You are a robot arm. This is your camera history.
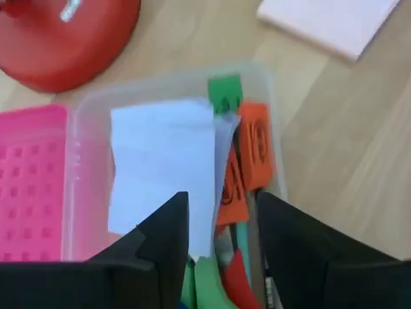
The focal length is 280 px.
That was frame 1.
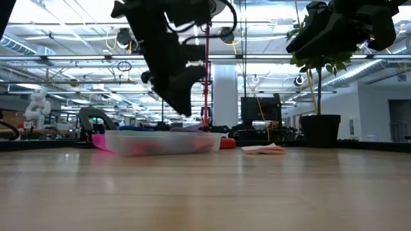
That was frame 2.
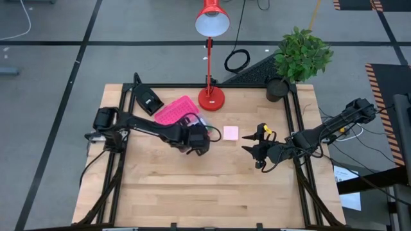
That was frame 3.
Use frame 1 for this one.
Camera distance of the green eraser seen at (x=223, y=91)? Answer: about 164 mm
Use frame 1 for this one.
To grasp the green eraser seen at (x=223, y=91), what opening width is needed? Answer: about 21 mm
